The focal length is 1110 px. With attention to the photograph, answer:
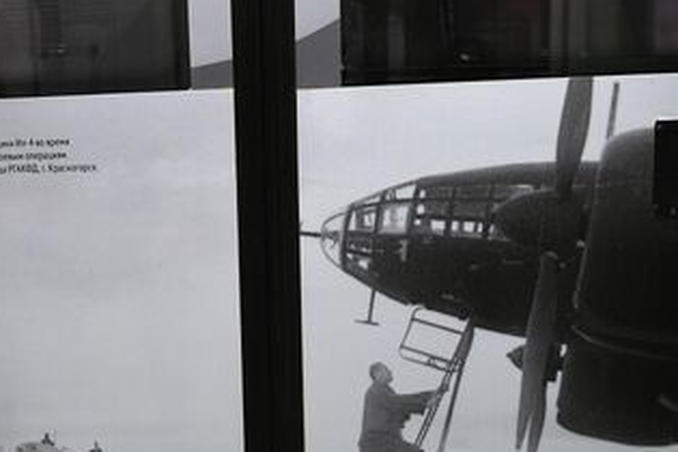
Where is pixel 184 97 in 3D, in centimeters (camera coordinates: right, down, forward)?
(-31, -25, 218)

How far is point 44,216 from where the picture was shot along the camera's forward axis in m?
2.26

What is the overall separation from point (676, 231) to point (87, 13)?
121cm

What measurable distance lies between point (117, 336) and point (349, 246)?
0.53 meters

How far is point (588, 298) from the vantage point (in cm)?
213

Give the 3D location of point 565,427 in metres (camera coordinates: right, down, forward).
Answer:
(0.43, 0.39, 2.17)

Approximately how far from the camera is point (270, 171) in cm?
218

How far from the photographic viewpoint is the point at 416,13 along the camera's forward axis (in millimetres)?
2125

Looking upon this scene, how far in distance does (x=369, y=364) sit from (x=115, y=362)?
1.75 feet

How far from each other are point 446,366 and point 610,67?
2.05 ft

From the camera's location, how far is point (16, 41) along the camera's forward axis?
2271 mm

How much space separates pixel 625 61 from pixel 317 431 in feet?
2.98

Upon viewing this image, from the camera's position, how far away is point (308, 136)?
2153 mm

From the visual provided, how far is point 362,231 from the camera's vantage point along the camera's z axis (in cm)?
216

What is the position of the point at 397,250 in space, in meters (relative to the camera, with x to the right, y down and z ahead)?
(0.11, 0.05, 2.16)

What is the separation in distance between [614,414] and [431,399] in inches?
13.3

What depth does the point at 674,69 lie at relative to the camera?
2074 millimetres

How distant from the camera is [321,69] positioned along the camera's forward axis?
2.13 metres
